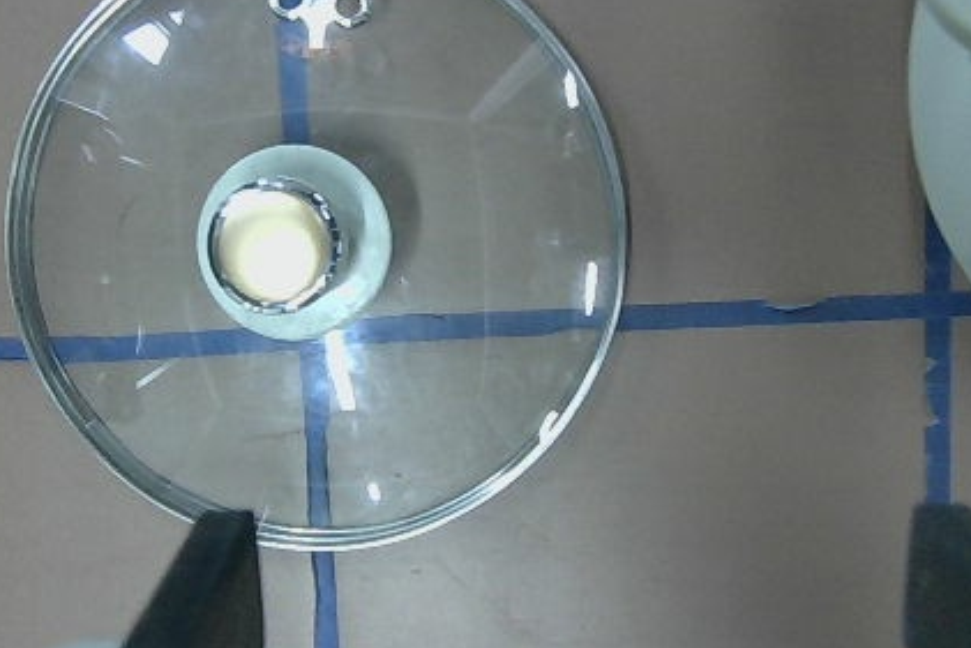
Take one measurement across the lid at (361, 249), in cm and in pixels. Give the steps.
Real size ≈ 23.8 cm
Edge pixels: (21, 130), (611, 337)
Apparent size = √((611 - 21)² + (337 - 130)²) = 625 px
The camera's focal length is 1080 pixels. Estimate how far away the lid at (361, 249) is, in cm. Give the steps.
Distance from the camera = focal length · real size / apparent size = 1080 · 23.8 / 625 = 41.1 cm
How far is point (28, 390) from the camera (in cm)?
42.5
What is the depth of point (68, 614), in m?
0.432
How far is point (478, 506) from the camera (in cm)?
42.0
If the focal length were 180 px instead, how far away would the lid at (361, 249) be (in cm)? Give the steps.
Distance from the camera = focal length · real size / apparent size = 180 · 23.8 / 625 = 6.9 cm
